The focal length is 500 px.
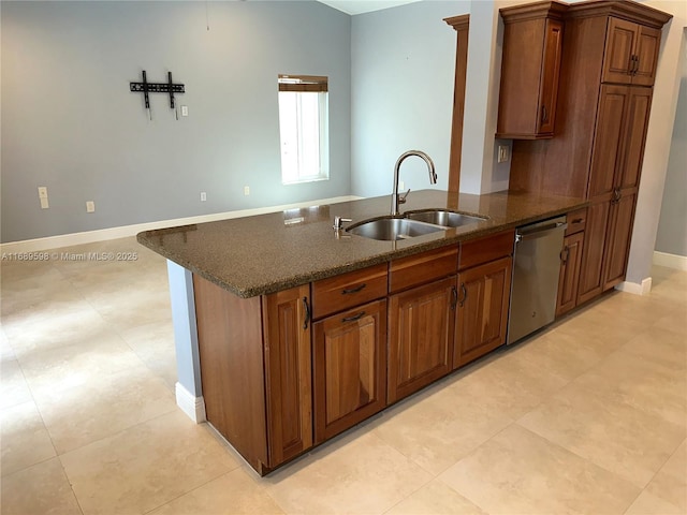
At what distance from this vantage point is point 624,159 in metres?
3.61

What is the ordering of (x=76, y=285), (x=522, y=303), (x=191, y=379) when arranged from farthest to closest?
1. (x=76, y=285)
2. (x=522, y=303)
3. (x=191, y=379)

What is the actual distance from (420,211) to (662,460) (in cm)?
164

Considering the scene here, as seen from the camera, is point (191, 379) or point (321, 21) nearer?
point (191, 379)

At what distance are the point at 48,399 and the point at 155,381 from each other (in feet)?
1.66

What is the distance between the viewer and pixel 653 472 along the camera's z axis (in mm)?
1993

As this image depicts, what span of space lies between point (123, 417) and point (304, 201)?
17.4 feet

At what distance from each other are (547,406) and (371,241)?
4.02ft

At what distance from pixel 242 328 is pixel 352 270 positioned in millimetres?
468

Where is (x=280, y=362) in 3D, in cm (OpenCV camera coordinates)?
(-23, 38, 180)

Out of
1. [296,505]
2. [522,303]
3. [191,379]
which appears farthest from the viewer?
[522,303]

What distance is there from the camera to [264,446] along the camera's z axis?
1.87 meters

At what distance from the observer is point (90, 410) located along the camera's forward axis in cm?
243

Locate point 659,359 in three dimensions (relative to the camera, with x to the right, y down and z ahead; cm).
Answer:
(188, 61, 295)

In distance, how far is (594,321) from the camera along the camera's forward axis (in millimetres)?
3480

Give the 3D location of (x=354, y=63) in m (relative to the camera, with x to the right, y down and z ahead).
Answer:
(0.17, -2.87, 7.36)

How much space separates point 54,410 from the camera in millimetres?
2426

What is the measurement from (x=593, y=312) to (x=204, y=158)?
471 centimetres

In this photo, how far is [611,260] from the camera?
3795 mm

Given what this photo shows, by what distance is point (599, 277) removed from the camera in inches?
146

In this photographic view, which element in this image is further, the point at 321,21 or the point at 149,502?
the point at 321,21

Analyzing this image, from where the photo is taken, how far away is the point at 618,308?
3.73 meters

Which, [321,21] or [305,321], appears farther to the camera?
[321,21]
